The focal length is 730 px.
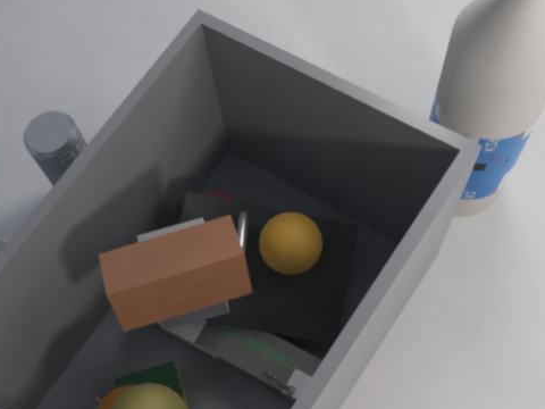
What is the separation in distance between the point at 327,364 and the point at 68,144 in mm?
342

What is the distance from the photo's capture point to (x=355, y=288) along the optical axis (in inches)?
29.31

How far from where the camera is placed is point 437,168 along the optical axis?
0.599m

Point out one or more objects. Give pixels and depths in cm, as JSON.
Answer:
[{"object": "bottle", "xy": [504, 69], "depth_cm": 56.0}, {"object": "block", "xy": [175, 273], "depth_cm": 53.8}, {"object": "ball", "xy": [291, 243], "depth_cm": 64.2}]

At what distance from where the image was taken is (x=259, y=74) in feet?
2.101

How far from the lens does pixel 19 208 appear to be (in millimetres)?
810

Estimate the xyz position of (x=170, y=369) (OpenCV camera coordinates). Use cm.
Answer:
(-9.7, 15.9, 69.2)

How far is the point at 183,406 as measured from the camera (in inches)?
22.41

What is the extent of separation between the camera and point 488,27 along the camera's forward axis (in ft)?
1.812

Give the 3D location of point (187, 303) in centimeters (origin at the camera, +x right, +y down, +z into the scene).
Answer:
(-6.6, 7.8, 56.8)

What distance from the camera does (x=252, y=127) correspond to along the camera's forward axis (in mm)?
736

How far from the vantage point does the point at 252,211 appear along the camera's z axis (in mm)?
697

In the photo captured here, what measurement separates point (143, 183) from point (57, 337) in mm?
168
